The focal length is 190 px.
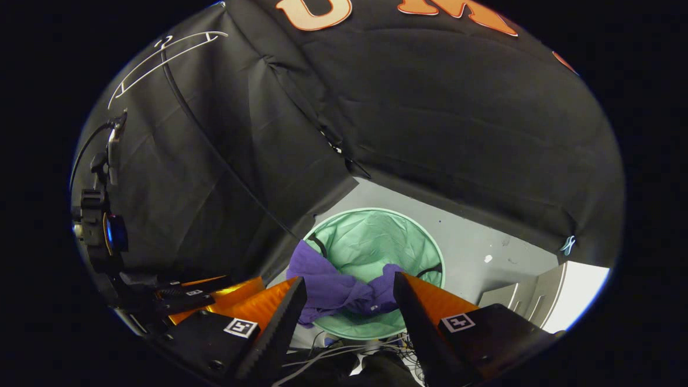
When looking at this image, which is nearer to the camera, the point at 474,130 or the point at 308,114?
the point at 474,130

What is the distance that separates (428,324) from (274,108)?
975 millimetres

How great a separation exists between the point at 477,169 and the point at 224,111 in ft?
3.585

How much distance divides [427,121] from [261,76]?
2.494 feet

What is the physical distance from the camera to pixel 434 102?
49.4 cm

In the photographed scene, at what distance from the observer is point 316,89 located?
2.482ft

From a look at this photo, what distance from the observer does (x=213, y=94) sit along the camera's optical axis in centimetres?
55.5

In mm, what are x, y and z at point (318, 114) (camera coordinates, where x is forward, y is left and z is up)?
(885, 131, 462)

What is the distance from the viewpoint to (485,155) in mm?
519

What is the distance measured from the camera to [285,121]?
829 mm

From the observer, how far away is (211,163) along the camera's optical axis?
64.1 cm

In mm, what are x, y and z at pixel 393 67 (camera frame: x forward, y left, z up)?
(461, -159, 467)

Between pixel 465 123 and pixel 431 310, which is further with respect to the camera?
pixel 465 123

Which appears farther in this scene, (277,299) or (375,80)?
(375,80)

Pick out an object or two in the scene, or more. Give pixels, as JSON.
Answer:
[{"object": "white hanger", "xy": [147, 72]}]

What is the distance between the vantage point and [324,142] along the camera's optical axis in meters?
0.996

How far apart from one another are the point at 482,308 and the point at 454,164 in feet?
2.369

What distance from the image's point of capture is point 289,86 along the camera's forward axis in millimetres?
740
